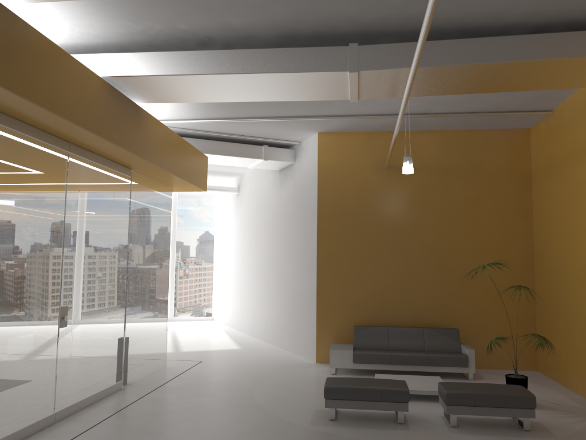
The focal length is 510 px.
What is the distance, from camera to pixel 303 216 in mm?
10623

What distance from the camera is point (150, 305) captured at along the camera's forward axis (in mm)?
8539

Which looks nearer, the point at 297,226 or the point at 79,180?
the point at 79,180

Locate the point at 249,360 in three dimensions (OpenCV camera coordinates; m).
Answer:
(-0.85, 2.74, 9.88)

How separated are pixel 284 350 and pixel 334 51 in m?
7.19

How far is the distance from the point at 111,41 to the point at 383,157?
557 cm

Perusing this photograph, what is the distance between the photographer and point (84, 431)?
18.3ft

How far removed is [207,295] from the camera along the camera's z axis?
56.2ft

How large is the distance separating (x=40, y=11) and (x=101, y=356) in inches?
171

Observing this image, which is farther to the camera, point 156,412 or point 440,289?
point 440,289

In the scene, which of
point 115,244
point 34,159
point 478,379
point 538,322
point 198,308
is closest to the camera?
point 34,159

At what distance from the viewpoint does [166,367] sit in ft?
29.9

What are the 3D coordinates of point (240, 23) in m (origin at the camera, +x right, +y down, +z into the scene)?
(-0.59, -2.18, 5.62)

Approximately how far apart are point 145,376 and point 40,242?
3.61 meters

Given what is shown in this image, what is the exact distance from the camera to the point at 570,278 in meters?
7.79

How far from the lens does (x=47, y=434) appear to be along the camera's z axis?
544cm

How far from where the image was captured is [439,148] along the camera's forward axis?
981 centimetres

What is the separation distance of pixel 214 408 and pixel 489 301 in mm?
5569

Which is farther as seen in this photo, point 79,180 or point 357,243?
point 357,243

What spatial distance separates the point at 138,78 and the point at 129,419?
4.06m

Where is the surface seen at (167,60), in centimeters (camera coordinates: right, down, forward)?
(-147, -187, 597)

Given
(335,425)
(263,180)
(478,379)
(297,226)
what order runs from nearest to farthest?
(335,425) → (478,379) → (297,226) → (263,180)

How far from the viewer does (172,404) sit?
21.9 ft
